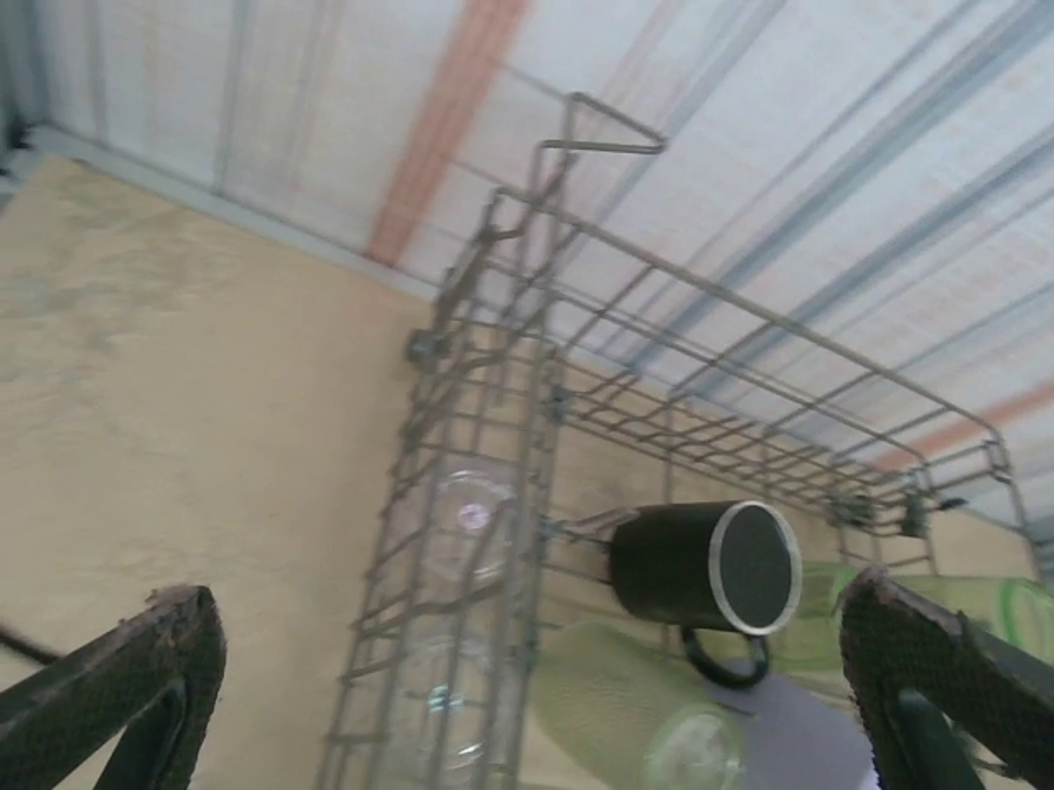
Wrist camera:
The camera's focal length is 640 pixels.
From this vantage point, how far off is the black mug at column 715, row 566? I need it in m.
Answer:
I'd say 0.384m.
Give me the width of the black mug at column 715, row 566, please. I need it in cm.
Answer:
I'd say 12.4cm.
